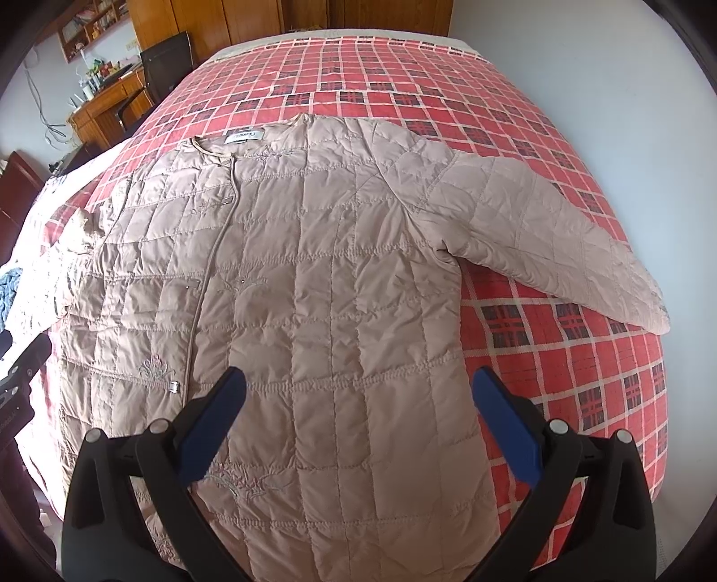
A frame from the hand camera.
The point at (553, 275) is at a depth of 251 mm.
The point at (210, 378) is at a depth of 201 mm.
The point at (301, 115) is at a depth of 336 mm.
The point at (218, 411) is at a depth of 82 mm.
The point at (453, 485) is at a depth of 157 mm.
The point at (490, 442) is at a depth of 191 mm.
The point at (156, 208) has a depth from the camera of 285 mm.
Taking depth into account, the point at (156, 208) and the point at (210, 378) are 254 mm apart.
